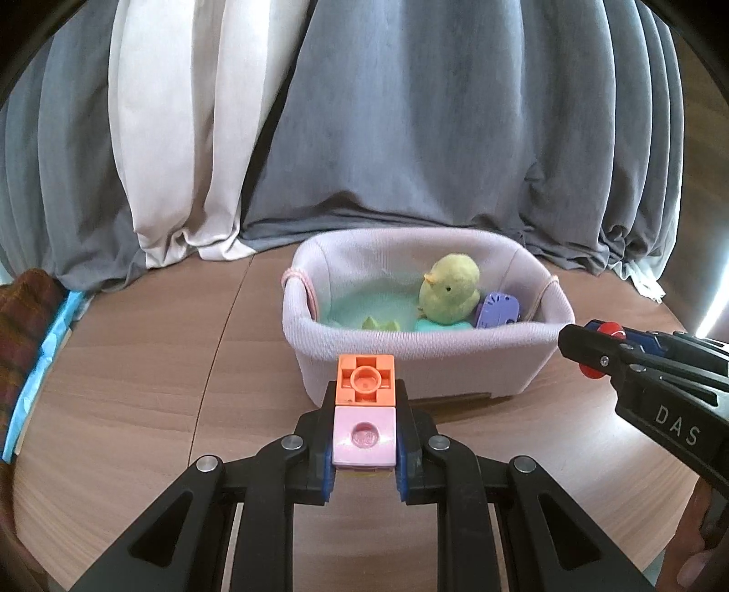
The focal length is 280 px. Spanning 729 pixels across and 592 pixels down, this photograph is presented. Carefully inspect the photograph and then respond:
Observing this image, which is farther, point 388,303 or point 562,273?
point 562,273

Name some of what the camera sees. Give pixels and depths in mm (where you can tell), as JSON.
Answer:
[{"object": "red toy", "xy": [611, 329]}, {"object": "yellow-green plush chick", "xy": [451, 289], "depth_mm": 236}, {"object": "blue strip", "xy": [41, 364]}, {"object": "pale pink fabric basket", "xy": [410, 349], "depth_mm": 166}]

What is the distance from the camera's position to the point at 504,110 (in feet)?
1.006

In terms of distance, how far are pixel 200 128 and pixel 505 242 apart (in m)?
0.439

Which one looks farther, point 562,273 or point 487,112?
point 562,273

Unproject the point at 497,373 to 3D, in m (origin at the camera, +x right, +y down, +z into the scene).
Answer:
(0.105, 0.045, 0.201)

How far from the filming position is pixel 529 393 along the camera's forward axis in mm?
256

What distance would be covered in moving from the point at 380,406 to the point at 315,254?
0.184 m

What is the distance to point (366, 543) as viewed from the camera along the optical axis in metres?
0.158

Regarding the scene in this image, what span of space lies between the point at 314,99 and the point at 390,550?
48.3cm

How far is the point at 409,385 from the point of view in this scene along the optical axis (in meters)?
0.198

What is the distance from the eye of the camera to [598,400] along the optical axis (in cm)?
23.9

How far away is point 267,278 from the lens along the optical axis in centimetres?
40.2

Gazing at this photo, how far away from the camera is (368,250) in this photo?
0.872 feet

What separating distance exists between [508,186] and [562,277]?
0.656 ft

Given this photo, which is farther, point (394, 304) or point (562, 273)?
point (562, 273)

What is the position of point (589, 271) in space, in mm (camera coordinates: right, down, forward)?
(491, -96, 463)

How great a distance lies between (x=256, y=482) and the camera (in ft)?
0.188
